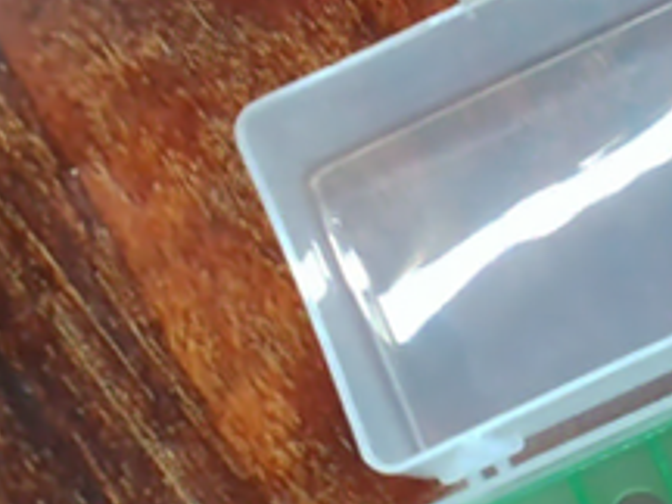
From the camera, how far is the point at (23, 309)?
42.9 centimeters.
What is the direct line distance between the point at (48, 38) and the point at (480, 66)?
13.1 centimeters.
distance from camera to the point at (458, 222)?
39.0 centimeters.
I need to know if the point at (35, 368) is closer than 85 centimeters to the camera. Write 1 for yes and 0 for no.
1
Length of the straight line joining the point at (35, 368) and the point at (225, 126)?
9.0 centimeters.
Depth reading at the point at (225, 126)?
41.9 centimeters.
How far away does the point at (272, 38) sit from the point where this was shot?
41.7 centimeters.
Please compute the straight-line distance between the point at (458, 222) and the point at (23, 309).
13.2 centimeters.
